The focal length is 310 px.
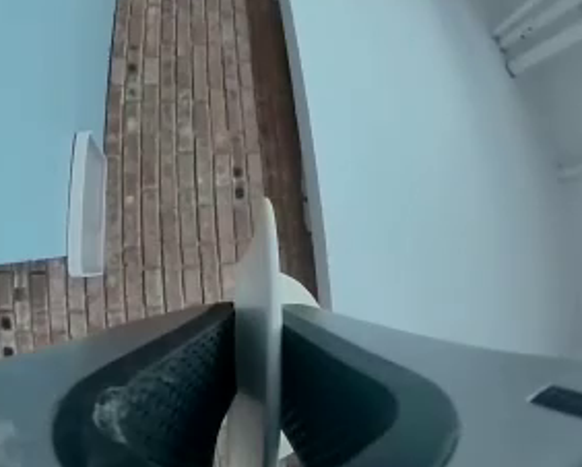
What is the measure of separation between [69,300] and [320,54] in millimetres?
1185

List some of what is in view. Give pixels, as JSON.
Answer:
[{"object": "plate", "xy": [256, 339]}]

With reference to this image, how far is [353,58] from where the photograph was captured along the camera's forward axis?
3.509 feet

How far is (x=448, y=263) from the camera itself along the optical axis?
3.937 ft

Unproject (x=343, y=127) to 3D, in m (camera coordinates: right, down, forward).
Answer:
(0.189, -0.359, 1.035)

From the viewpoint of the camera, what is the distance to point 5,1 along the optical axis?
20.0cm

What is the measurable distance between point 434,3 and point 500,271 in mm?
1352

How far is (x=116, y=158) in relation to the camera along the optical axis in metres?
0.869

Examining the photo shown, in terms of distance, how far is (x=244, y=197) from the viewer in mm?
1045

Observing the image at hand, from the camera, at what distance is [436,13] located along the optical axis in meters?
1.297

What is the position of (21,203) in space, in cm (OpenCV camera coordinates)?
(-35.8, -2.1, 32.8)

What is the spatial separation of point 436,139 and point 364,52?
1.510 ft

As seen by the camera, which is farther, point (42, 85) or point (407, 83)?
point (407, 83)

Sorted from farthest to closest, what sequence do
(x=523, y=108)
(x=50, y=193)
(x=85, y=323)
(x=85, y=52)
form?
1. (x=523, y=108)
2. (x=85, y=323)
3. (x=85, y=52)
4. (x=50, y=193)

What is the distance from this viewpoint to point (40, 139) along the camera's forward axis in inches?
14.77

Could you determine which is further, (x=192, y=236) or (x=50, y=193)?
(x=192, y=236)

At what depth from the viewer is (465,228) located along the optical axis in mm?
1244

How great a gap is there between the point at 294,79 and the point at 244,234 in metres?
0.588
